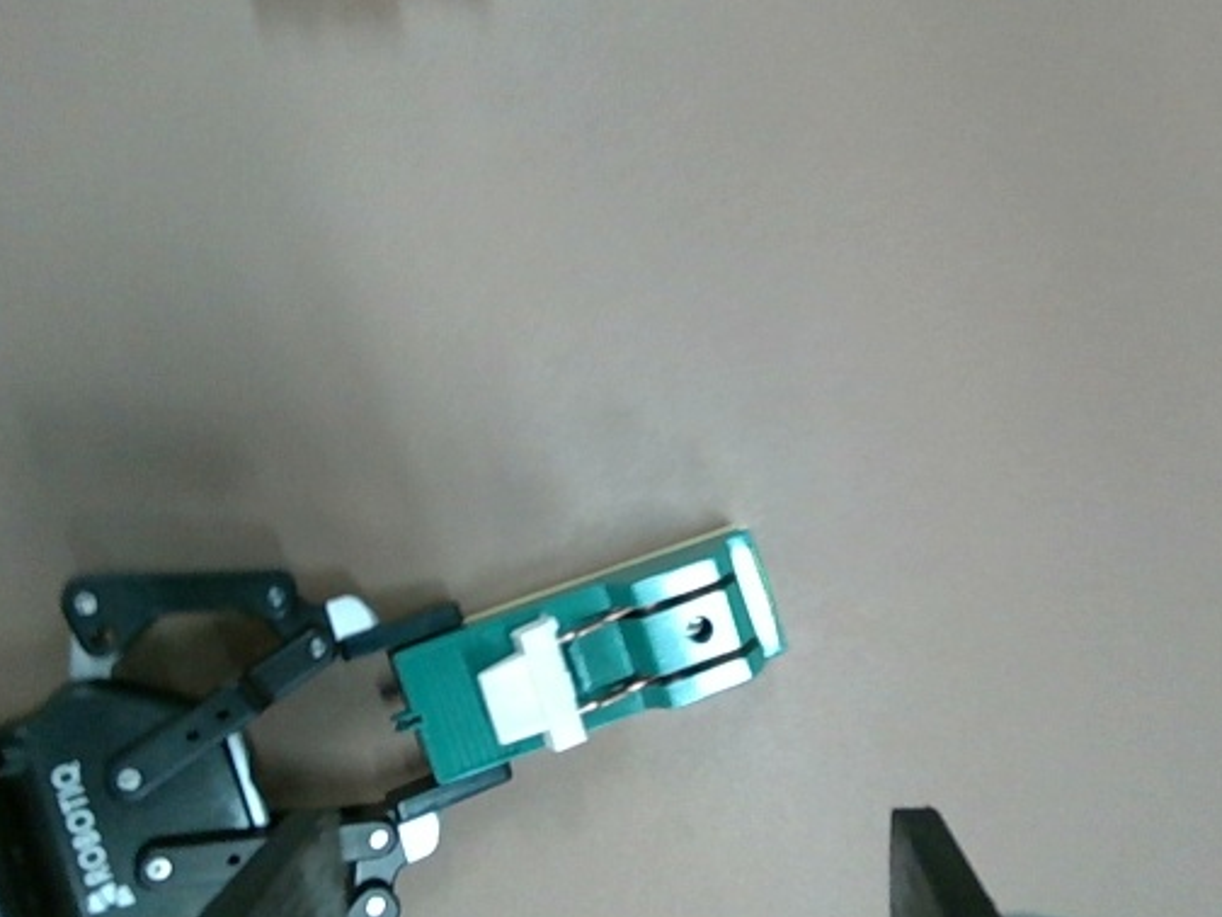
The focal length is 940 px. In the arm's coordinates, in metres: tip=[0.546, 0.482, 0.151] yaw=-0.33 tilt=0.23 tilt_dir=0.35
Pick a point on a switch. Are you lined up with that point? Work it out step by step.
Switch: at (587, 663)
Where the gripper would land: (568, 712)
Gap right in the image ≈ 0.007 m
Gap up in the image ≈ 0.012 m
Image right, in the arm's axes = (cos(yaw), sin(yaw)) = (cos(-0.33), sin(-0.33)) = (0.946, -0.324)
Image up, in the arm's axes = (-sin(yaw), cos(yaw)) = (0.324, 0.946)
Move = gap right · image right + gap up · image up = 0.007 · (0.946, -0.324) + 0.012 · (0.324, 0.946) = (0.011, 0.009) m
Target = tip + move = (0.546, 0.482) + (0.011, 0.009) = (0.557, 0.491) m
Length of the move = √(0.011² + 0.009²) = 0.014 m
Lined up (within 0.02 m)? 0.014 < 0.02, so yes
